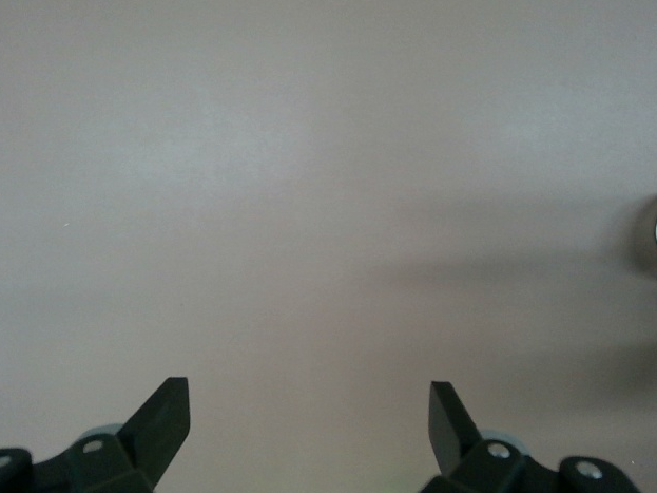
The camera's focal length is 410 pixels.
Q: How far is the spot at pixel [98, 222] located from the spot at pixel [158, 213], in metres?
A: Roughly 0.092 metres.
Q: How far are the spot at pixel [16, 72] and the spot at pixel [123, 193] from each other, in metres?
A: About 0.216 metres apart.
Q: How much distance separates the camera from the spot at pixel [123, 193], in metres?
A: Around 0.597 metres.
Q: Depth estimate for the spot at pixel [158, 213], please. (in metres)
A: 0.600 metres.
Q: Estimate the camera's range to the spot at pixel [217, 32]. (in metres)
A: The depth is 0.557 metres.
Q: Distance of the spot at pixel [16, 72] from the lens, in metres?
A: Depth: 0.575 metres.
